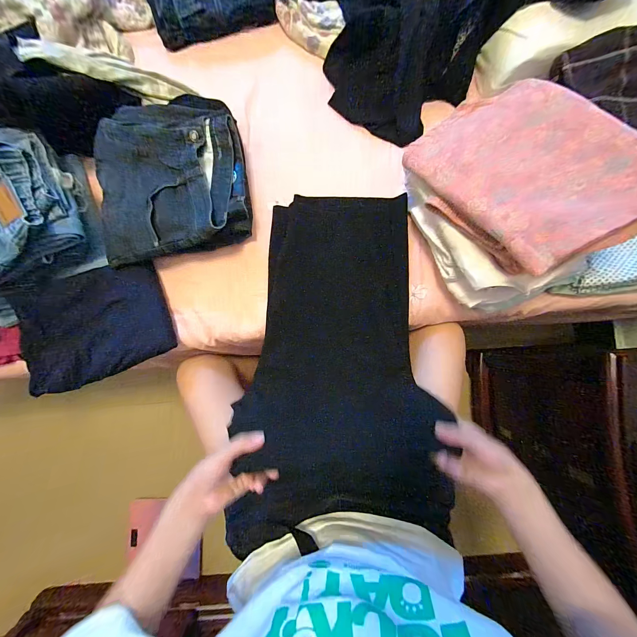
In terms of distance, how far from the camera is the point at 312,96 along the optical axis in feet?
1.802

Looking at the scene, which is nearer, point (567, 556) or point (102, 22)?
point (567, 556)

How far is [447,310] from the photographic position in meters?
0.508

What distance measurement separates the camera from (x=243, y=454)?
315mm

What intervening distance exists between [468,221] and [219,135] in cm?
44.5

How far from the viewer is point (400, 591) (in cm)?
27.1

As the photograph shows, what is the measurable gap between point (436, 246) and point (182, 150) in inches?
19.09

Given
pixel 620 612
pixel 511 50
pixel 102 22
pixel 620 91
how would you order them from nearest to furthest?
pixel 620 612 → pixel 620 91 → pixel 511 50 → pixel 102 22

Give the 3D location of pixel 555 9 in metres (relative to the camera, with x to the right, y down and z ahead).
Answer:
(0.385, -0.503, 0.438)

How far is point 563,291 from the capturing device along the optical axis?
18.74 inches

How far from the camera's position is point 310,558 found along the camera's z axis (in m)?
0.328

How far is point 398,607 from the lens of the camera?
0.259m

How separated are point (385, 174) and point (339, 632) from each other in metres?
0.645

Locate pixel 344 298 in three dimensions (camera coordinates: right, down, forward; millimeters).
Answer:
(50, -39, 528)

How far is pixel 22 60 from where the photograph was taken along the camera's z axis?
1.498 feet

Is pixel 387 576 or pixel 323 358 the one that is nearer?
pixel 387 576

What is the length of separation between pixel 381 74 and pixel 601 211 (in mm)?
450

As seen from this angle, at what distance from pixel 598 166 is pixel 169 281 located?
2.176 ft

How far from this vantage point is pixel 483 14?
0.471 meters

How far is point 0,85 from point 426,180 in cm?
74.1

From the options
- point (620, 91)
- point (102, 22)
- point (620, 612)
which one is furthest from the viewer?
point (102, 22)

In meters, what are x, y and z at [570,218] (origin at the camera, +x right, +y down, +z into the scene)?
(0.297, -0.118, 0.318)
